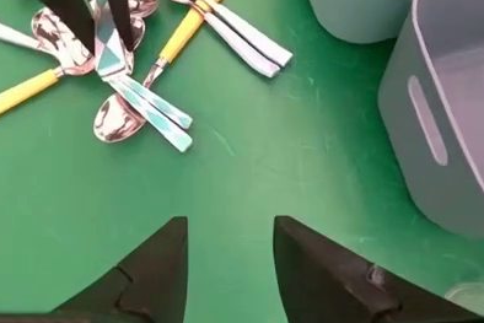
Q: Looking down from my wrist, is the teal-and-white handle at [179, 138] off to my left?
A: yes
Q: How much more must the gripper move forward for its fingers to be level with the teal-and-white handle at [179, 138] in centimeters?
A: ~23.1 centimetres
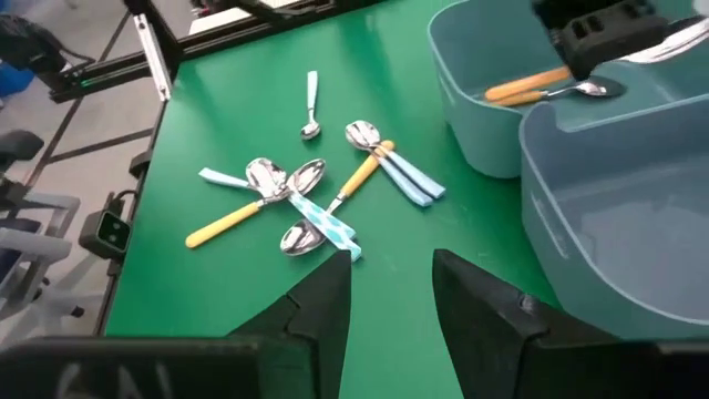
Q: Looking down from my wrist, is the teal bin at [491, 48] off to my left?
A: no
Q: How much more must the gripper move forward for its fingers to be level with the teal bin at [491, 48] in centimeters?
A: ~37.4 centimetres
